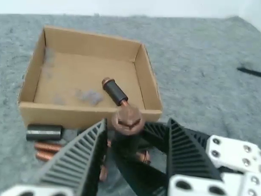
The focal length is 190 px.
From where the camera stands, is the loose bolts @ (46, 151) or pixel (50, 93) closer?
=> The loose bolts @ (46, 151)
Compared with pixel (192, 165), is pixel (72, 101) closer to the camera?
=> Nope
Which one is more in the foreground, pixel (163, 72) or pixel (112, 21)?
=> Pixel (163, 72)
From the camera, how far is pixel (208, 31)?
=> 22.8 inches
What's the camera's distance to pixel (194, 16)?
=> 24.6 inches
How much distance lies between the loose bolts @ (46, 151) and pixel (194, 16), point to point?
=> 23.7 inches
